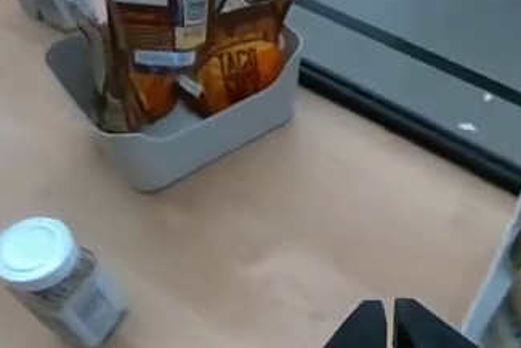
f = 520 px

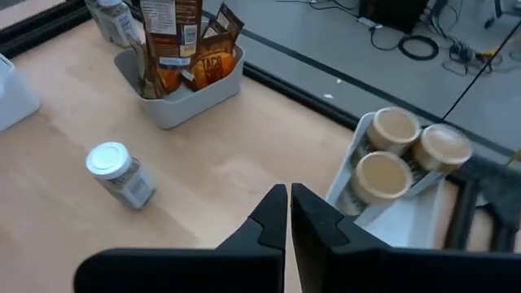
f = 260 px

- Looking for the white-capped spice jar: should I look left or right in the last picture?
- Left
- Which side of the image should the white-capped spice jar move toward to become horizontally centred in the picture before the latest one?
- Right
